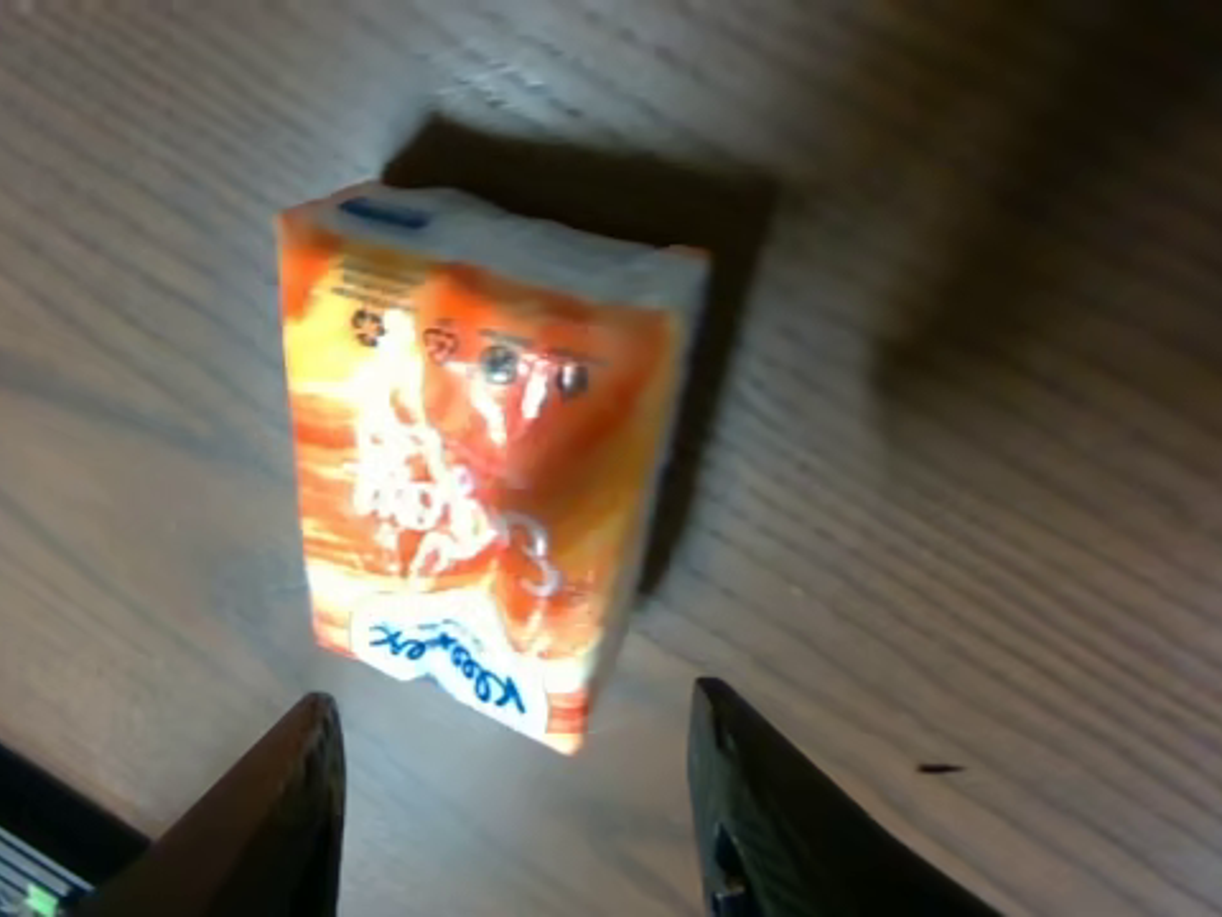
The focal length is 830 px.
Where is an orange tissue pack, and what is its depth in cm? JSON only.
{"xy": [469, 497], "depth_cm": 10.1}
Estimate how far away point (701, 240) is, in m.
0.107
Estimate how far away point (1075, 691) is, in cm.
12.3
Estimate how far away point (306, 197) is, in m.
0.125
